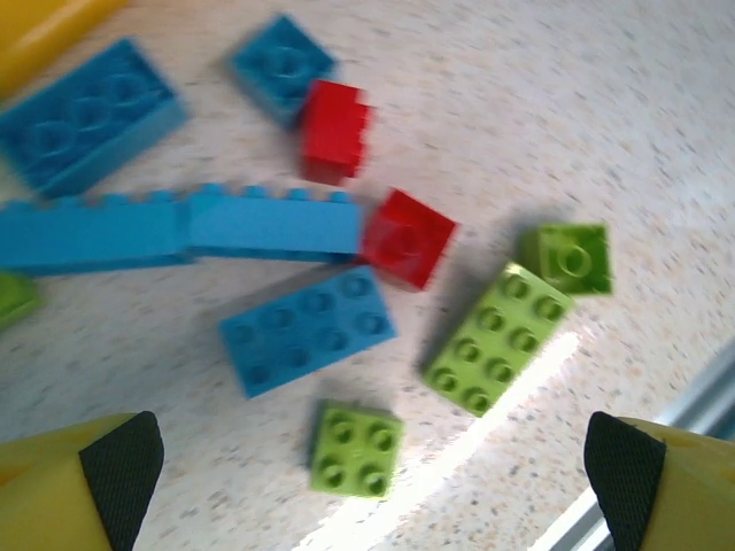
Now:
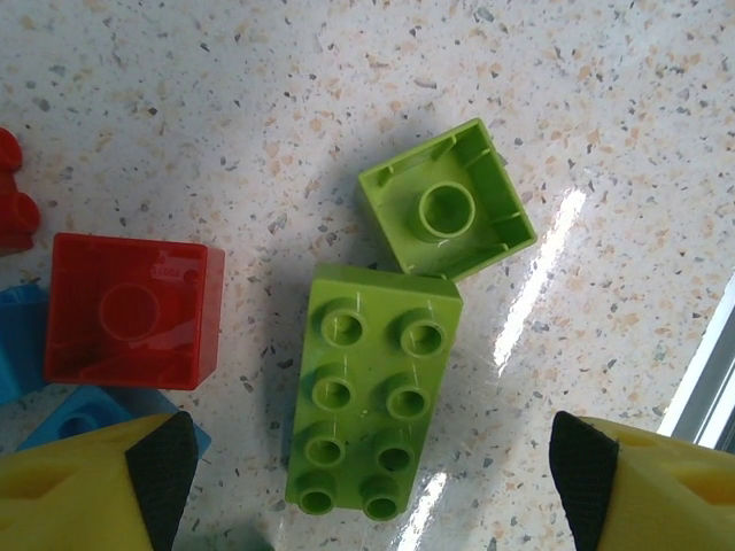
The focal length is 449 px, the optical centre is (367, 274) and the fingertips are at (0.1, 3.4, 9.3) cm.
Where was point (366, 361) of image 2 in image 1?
[515, 314]
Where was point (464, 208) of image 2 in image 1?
[578, 265]
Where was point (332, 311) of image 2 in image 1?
[516, 279]
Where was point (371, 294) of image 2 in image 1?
[536, 280]
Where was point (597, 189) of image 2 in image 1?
[642, 292]
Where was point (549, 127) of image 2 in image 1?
[627, 247]
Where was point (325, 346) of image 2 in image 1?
[503, 295]
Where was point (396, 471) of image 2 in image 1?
[502, 382]
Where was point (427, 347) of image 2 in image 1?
[551, 318]
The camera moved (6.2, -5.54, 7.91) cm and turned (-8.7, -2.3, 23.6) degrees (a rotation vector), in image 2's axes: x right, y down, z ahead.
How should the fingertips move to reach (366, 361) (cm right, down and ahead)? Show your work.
Match in image 1: (515, 314)
Lens distortion: small
With the camera's turn undone = (515, 314) rotated by (8.7, 2.3, -23.6) degrees = (526, 180)
Parallax in y = 180 − 361 = -181 px
Pixels from centre = 180 − 274 = -94 px
Depth = (focal length × move down − pixels from centre × move ahead) ÷ parallax = (449 × (-5.54) − (-94) × 7.91) ÷ (-181) = (-2487.46 − (-743.54)) ÷ (-181) = -1743.92 ÷ (-181) = 9.6 cm
Right of the camera = (x − centre x) × depth ÷ focal length = (366 − 367) × 9.6 ÷ 449 = 0.0 cm
Down from the camera = (y − centre y) × depth ÷ focal length = (361 − 274) × 9.6 ÷ 449 = 1.9 cm
Offset = (right, down, depth) − fingertips = (0.0, 1.9, 9.6) − (0.1, 3.4, 9.3) = (-0.1, -1.5, 0.3) cm
Between the fingers? maybe
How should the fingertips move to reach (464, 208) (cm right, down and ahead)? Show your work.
Match in image 1: (578, 265)
Lens distortion: small
With the camera's turn undone = (578, 265) rotated by (8.7, 2.3, -23.6) degrees = (570, 105)
Parallax in x = 570 − 464 = 106 px
Pixels from centre = 570 − 367 = 203 px
Depth = (focal length × move right − pixels from centre × move ahead) ÷ parallax = (449 × 6.2 − 203 × 7.91) ÷ 106 = (2783.8 − 1605.73) ÷ 106 = 1178.07 ÷ 106 = 11.1 cm
Right of the camera = (x − centre x) × depth ÷ focal length = (464 − 367) × 11.1 ÷ 449 = 2.4 cm
Down from the camera = (y − centre y) × depth ÷ focal length = (208 − 274) × 11.1 ÷ 449 = -1.6 cm
Offset = (right, down, depth) − fingertips = (2.4, -1.6, 11.1) − (0.1, 3.4, 9.3) = (2.3, -5.0, 1.8) cm
Between the fingers? no
